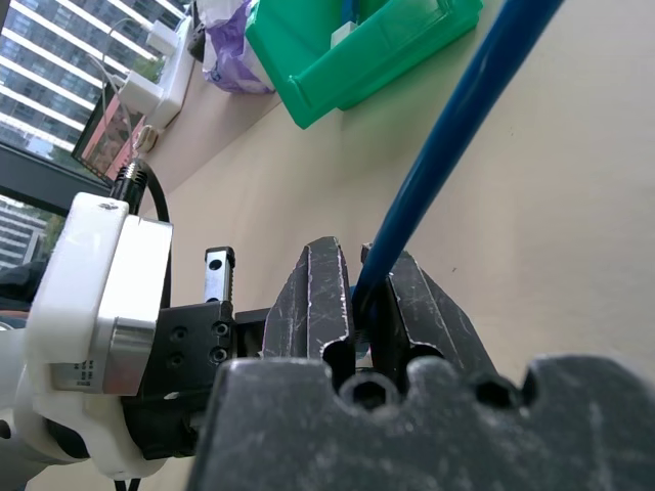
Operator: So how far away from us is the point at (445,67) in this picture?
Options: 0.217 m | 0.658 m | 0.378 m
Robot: 0.217 m
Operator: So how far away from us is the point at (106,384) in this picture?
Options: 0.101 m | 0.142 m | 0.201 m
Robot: 0.101 m
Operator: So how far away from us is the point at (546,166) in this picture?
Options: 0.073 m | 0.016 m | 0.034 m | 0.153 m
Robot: 0.153 m
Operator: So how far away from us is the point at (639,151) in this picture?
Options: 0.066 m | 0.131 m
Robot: 0.131 m
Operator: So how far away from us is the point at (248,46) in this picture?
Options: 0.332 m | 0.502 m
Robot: 0.332 m
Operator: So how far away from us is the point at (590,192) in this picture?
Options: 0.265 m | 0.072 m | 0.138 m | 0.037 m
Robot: 0.138 m
